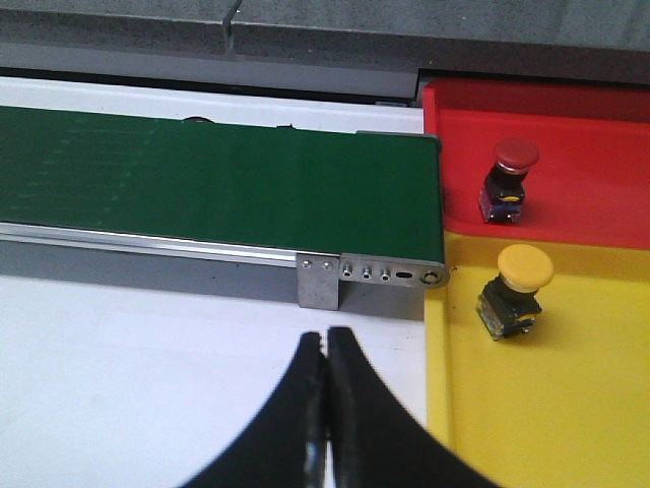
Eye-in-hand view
In image terms, is the needed movement of the yellow tray at (544, 407) to the left or to the right to align it with the gripper?
A: left
B: right
Answer: A: left
Hey, the place where the yellow tray at (544, 407) is: how would the yellow button at (524, 264) have to move to get there, in the camera's left/right, up/down and forward/back?
A: 1.7 centimetres right, 10.2 centimetres down, 0.8 centimetres forward
B: 1.7 centimetres right, 10.2 centimetres up, 0.8 centimetres forward
Answer: A: 1.7 centimetres right, 10.2 centimetres down, 0.8 centimetres forward
